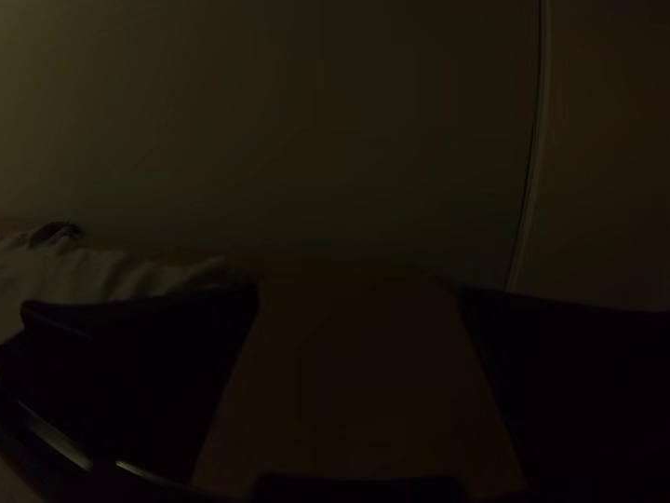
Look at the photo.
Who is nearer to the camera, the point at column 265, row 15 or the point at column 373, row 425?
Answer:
The point at column 373, row 425, it seems.
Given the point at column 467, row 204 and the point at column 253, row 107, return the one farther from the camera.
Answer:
The point at column 467, row 204 is farther.
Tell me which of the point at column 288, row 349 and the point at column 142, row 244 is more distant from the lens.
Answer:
I'd go with the point at column 142, row 244.
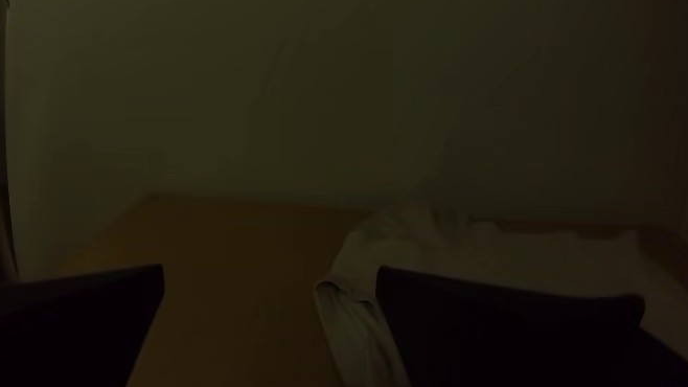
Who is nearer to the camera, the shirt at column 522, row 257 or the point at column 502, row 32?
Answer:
The shirt at column 522, row 257, it seems.
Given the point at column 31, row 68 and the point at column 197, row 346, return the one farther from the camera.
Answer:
The point at column 31, row 68 is farther.
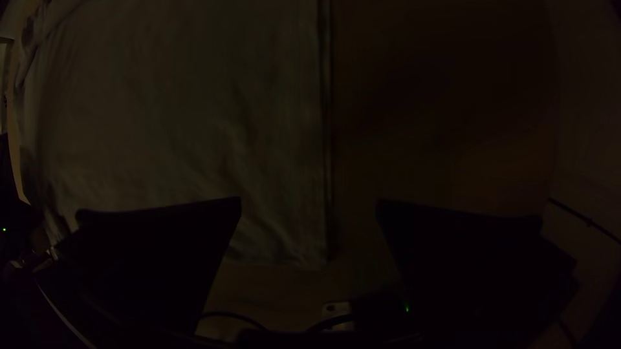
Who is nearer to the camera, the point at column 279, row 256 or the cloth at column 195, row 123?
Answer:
The cloth at column 195, row 123, it seems.
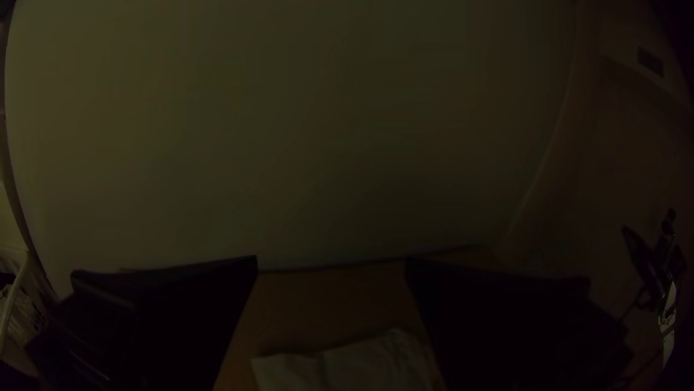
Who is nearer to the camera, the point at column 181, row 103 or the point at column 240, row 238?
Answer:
The point at column 181, row 103, it seems.
